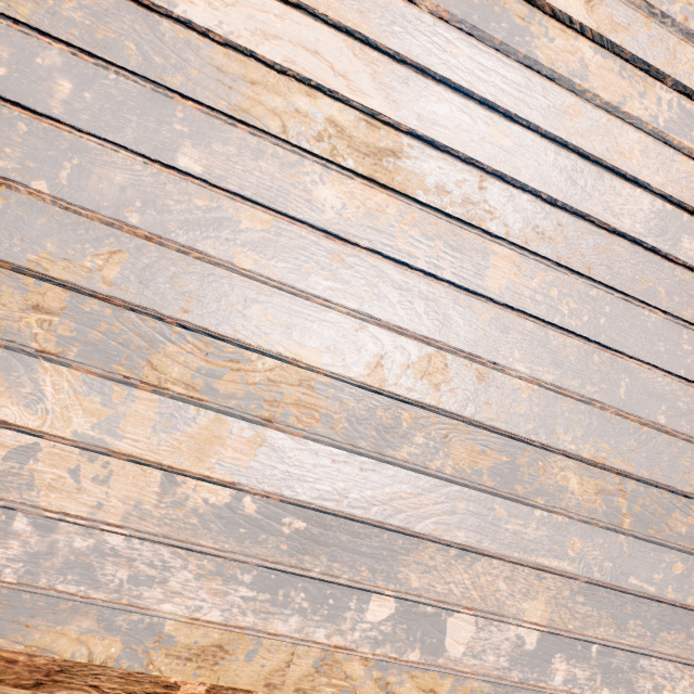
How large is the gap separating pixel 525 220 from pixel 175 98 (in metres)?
1.22

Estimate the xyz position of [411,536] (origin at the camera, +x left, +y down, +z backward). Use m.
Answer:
(-0.22, 0.65, -1.20)

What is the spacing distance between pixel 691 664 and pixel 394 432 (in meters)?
1.59

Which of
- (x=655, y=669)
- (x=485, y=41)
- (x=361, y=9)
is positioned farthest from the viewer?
(x=655, y=669)

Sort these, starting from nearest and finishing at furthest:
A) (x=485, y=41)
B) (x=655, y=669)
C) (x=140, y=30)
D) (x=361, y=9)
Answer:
(x=140, y=30), (x=361, y=9), (x=485, y=41), (x=655, y=669)

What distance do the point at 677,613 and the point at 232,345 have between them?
6.66 feet

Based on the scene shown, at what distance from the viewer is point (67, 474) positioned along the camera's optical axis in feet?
3.30

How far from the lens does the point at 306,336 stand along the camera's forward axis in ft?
3.67

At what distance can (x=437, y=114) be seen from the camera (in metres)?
1.19

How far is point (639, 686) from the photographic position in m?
1.36

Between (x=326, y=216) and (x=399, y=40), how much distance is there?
0.64 metres

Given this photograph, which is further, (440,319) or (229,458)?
(440,319)

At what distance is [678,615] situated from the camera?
4.60ft

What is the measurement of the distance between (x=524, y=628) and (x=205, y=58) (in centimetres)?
222

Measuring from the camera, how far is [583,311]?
1.30 metres

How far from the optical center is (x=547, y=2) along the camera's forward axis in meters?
1.25

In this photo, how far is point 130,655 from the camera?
3.41 ft

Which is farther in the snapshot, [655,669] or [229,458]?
[655,669]

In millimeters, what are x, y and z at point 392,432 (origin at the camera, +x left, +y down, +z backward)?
(-152, 287, -1172)

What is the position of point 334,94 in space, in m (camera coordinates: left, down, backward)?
(0.04, -0.82, -1.12)

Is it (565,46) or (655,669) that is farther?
(655,669)

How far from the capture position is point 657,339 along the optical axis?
1.36 meters

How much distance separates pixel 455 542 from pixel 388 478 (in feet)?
1.10
